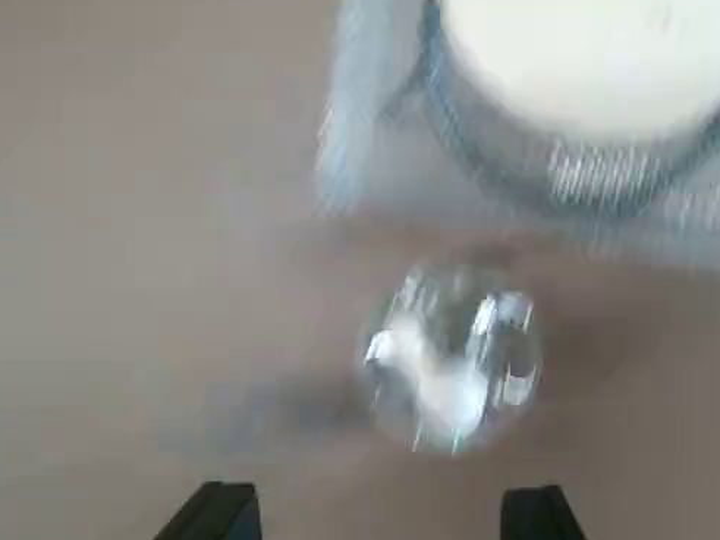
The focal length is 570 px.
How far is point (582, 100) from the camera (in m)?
0.134
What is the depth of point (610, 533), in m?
0.295
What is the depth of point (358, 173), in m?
0.141
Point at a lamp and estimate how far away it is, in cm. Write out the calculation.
Position in the image: (452, 352)
Edge pixels: (452, 264), (452, 452)
Span in the image = 452 - 264 = 188 px
Physical span ≈ 9.6 cm
Depth = focal length · physical span / span in the image = 570 · 9.6 / 188 = 29.1 cm
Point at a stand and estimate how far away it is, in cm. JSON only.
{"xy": [593, 121], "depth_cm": 13.5}
